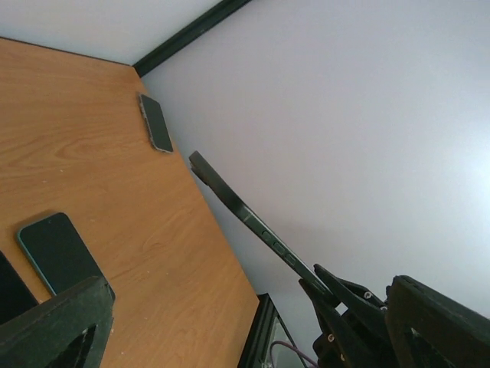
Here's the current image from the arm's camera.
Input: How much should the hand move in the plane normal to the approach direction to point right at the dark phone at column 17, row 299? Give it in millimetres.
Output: Left by 243 mm / down by 172 mm.
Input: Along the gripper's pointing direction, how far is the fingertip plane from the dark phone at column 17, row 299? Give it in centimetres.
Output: Roughly 16.2 cm.
